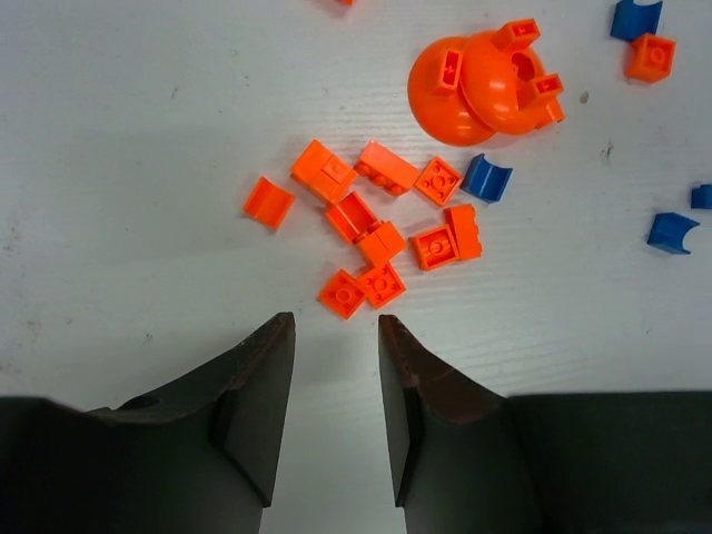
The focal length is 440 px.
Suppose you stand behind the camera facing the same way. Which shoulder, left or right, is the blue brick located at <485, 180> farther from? left
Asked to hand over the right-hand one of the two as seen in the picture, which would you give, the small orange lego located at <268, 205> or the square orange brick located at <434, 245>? the square orange brick
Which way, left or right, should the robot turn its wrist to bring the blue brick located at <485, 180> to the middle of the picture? right
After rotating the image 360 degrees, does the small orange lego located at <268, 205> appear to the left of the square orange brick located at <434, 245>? yes
